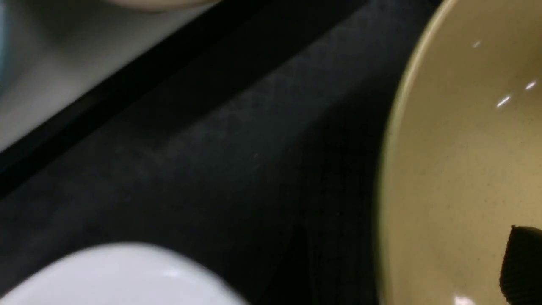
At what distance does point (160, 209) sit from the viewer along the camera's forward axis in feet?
0.521

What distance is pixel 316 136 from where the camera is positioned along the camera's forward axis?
0.184m

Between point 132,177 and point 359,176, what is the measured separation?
10.3 cm

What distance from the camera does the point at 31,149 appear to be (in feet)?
0.474

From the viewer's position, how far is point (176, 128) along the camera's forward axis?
16.5cm

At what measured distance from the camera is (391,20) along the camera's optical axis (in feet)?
0.667

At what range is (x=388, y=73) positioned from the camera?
19.9 cm

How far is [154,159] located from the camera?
0.526 feet

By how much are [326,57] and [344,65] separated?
0.034ft

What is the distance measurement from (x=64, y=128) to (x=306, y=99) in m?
0.105

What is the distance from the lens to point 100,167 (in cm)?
15.3

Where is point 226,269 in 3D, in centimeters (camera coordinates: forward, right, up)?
(16.4, -2.0, -4.8)

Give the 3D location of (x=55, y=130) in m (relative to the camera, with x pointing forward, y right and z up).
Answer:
(0.147, -0.083, 0.010)

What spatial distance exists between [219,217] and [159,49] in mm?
76

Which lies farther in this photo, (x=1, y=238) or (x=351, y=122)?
(x=351, y=122)

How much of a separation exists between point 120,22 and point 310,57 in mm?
87

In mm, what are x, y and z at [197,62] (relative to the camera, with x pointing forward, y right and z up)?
(170, -34, 42)

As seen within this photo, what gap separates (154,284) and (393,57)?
0.515 feet

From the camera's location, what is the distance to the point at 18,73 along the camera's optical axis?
0.480ft
